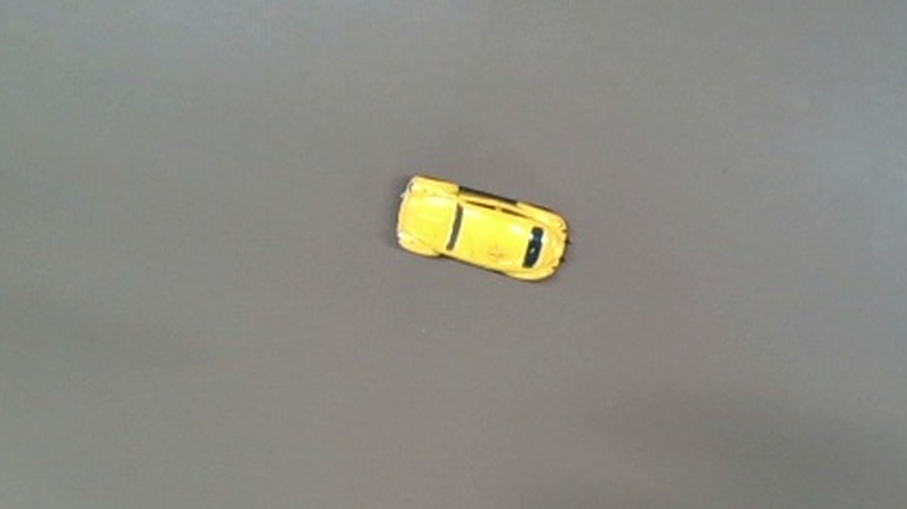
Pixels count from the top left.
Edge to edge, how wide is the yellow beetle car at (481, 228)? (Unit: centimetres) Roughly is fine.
Approximately 5 cm.
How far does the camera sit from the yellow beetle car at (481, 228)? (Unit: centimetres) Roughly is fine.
It's about 51 cm away.
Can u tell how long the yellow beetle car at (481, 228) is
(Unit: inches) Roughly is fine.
Probably 4 in.
